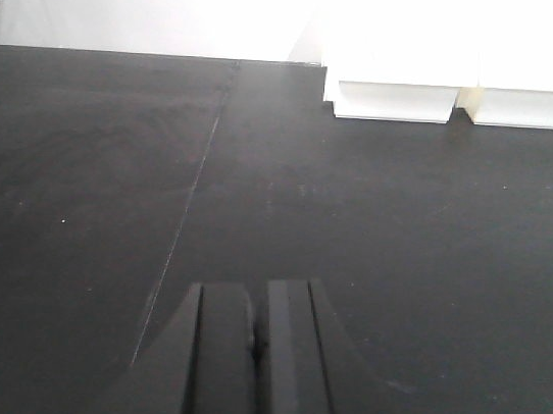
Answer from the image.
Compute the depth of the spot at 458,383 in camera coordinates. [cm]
Maybe 29.4cm.
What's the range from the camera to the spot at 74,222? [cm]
I'd say 39.5cm.
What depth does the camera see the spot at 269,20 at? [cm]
About 74.3cm from the camera.
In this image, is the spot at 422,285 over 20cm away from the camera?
yep
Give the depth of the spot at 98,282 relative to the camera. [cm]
34.2cm from the camera.
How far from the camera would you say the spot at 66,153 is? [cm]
Maybe 48.7cm.
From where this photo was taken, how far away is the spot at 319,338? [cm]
Roughly 9.3cm.
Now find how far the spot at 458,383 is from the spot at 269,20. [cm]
I'd say 59.6cm.
